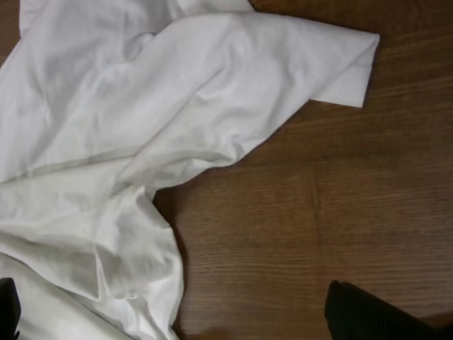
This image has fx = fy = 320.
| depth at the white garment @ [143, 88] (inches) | 9.7 |
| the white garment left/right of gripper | left |
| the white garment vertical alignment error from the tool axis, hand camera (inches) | up by 1.2 |
